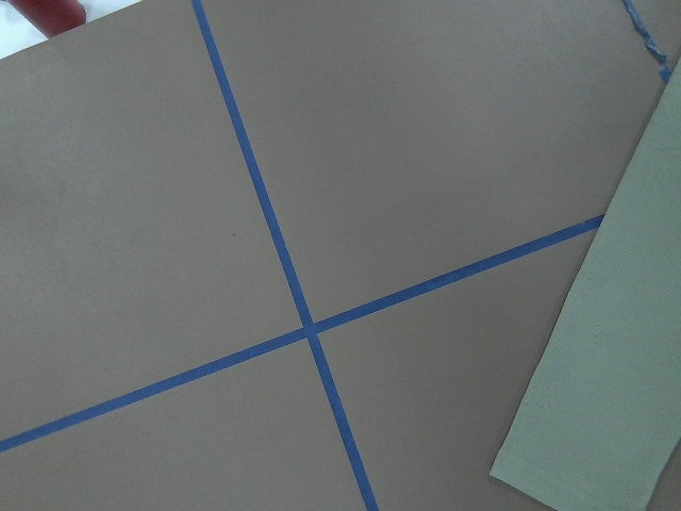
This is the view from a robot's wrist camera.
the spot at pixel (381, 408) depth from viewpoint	44 centimetres
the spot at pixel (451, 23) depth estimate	50 centimetres
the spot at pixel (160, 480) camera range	45 centimetres
